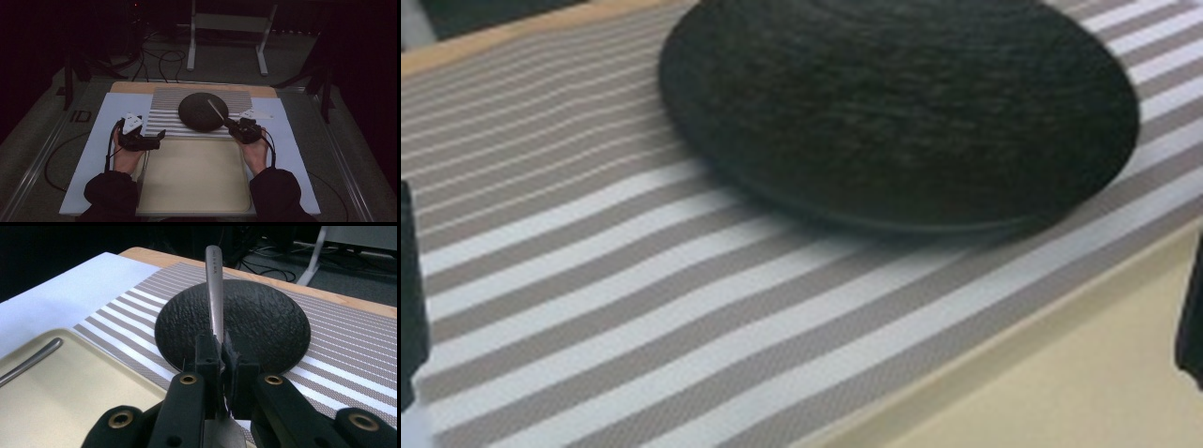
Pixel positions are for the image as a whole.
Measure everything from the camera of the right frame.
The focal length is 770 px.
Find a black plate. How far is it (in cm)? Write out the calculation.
Position in the image: (900, 90)
Endpoints: (661, 98), (1137, 98)
Apparent size = 1137 - 661 = 476 px
Real size ≈ 20.4 cm
Depth = focal length * real size / apparent size = 770 * 20.4 / 476 = 33.0 cm
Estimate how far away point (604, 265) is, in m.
0.286
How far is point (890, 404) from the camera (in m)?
0.224
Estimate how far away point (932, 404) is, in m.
0.232
